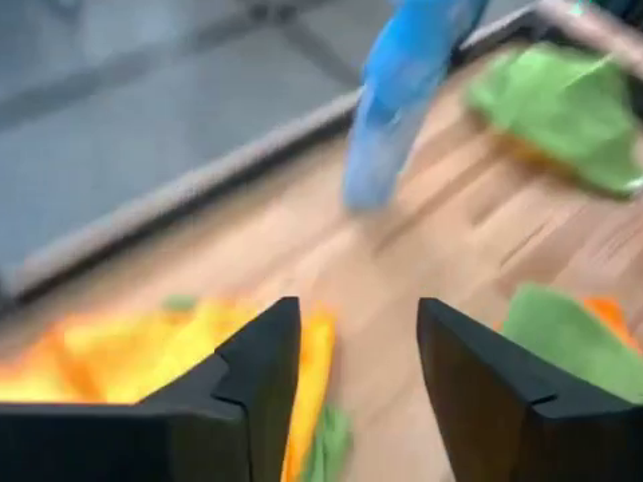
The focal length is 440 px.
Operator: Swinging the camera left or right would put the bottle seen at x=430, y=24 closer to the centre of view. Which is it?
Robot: right
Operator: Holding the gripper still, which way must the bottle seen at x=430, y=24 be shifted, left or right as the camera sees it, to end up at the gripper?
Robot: left
